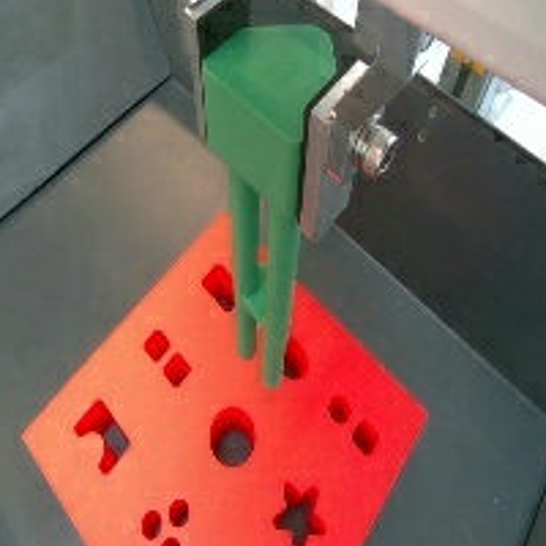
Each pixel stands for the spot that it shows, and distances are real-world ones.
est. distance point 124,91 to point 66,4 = 9.5 centimeters
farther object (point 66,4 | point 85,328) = Point 66,4
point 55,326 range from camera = 40.3 centimeters
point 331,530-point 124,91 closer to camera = Point 331,530
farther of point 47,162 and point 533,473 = Point 47,162
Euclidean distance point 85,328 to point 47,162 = 16.5 centimeters
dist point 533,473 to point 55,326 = 44.8 centimeters
